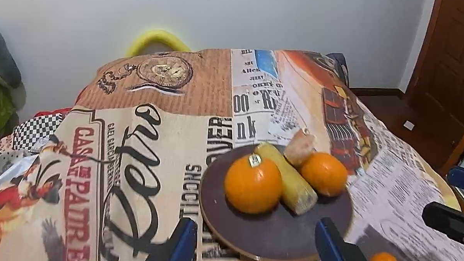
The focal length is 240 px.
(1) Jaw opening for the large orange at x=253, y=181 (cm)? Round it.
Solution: 6 cm
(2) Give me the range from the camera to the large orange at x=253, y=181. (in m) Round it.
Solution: 0.25 m
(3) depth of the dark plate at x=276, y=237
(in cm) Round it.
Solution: 26 cm
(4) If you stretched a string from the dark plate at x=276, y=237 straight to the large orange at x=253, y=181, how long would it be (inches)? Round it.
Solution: 3 in
